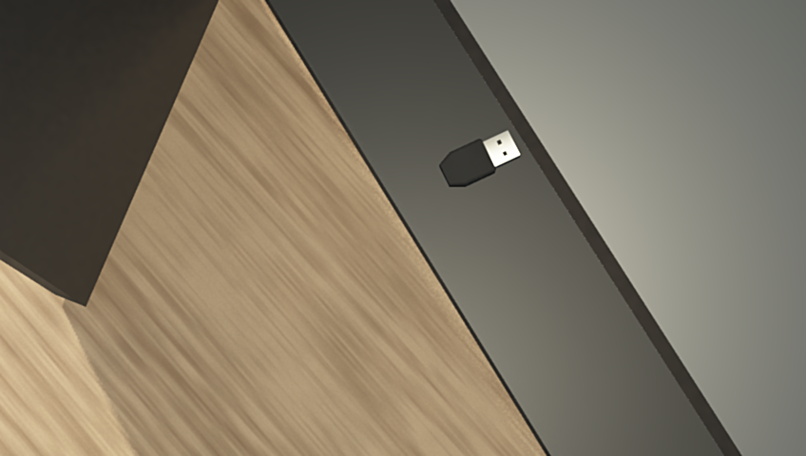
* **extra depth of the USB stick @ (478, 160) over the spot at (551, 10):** 30.3 centimetres.
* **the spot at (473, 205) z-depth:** 63.5 centimetres.
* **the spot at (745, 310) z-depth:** 31.6 centimetres.
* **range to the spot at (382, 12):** 64.9 centimetres.
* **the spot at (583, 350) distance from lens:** 62.4 centimetres.
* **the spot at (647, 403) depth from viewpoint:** 62.1 centimetres.
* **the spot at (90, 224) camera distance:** 59.5 centimetres.
